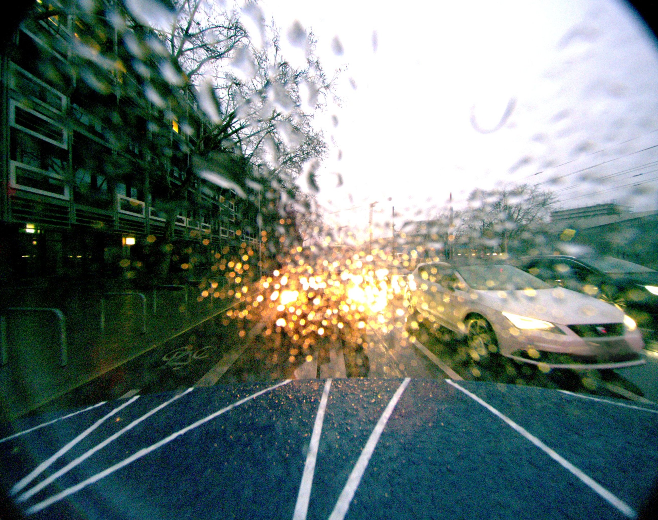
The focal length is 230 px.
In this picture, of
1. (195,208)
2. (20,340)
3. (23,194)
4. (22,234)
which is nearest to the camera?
(20,340)

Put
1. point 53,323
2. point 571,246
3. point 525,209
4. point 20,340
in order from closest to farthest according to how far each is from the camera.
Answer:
point 20,340, point 53,323, point 571,246, point 525,209

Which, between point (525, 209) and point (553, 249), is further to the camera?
point (525, 209)

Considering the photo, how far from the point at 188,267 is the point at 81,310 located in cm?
1752

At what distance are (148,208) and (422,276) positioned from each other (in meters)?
19.4

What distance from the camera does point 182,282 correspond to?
1239cm

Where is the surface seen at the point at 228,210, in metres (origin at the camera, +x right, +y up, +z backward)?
(-13.79, 7.08, -31.29)

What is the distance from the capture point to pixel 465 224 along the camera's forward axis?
197 ft

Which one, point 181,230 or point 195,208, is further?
point 195,208

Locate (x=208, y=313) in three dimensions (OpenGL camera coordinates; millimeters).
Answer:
(-3892, -1629, -7390)

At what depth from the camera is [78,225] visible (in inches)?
474

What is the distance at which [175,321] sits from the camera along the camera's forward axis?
6.42 m

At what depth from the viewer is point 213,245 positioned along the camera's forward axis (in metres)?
29.5

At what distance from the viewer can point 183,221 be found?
21125mm

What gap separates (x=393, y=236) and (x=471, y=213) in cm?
3265

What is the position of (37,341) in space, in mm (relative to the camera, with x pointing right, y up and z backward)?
(-6030, -1619, -4754)

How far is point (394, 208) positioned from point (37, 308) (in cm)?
3813

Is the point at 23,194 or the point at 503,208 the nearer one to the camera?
the point at 23,194

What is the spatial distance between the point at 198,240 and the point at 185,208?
12.0 feet

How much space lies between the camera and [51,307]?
25.4 ft

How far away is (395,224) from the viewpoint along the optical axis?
37681 mm

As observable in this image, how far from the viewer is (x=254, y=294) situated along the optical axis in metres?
11.4

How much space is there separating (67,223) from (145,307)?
813cm
